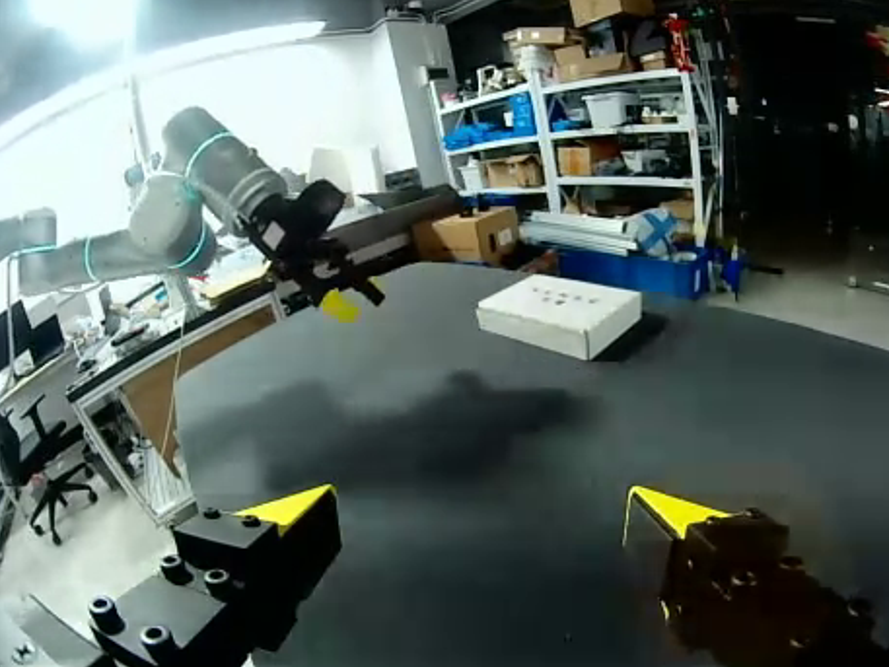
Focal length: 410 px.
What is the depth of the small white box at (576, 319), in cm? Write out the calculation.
Real span ≈ 23.2 cm
Endpoints: (478, 302), (632, 330)
Apparent span = √((632 - 478)² + (330 - 302)²) = 157 px
Depth = focal length × real span / apparent span = 410 × 23.2 / 157 = 60.6 cm
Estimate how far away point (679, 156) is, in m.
2.32
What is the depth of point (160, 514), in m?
1.20
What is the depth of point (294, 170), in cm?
303.4
